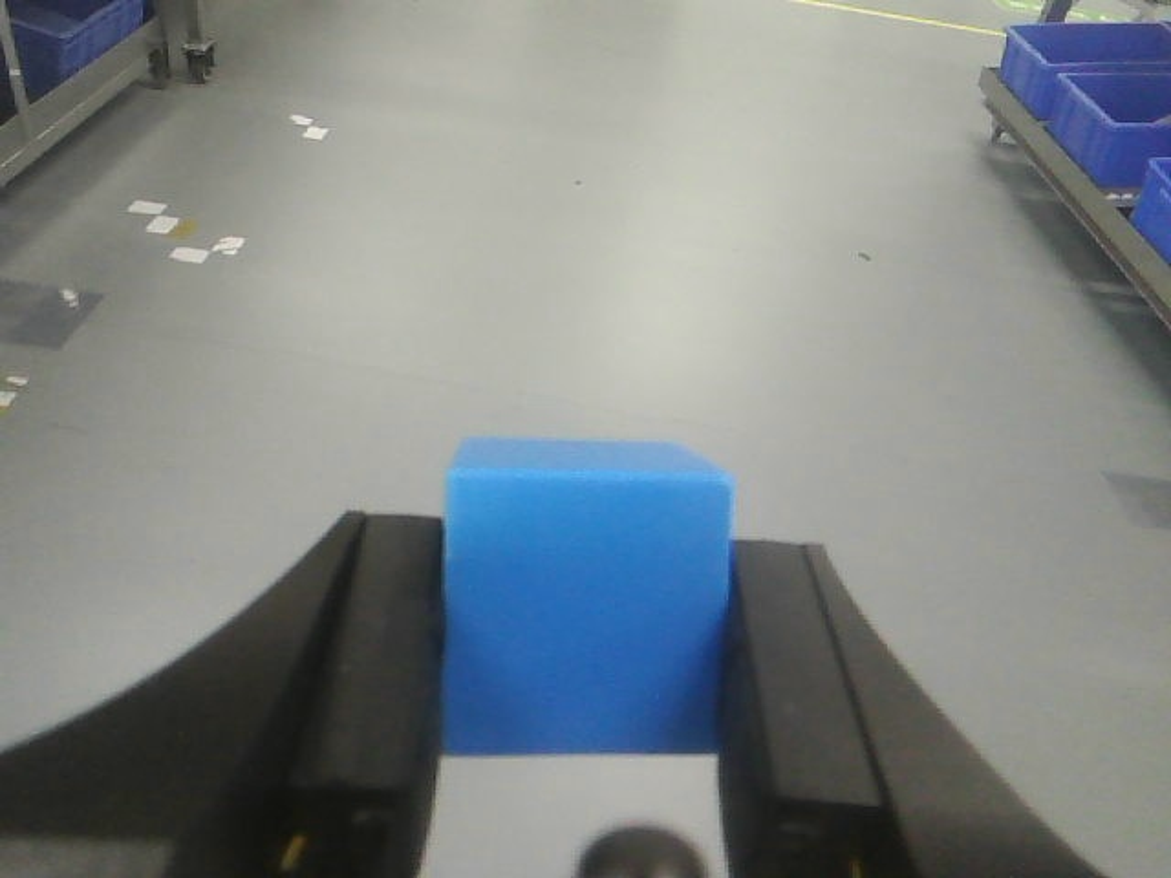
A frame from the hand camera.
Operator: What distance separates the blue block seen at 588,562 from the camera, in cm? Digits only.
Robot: 11.1
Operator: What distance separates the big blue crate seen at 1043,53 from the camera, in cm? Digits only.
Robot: 251.0
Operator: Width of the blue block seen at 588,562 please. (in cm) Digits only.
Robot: 3.6
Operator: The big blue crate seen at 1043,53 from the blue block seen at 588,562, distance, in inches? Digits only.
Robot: 114.1
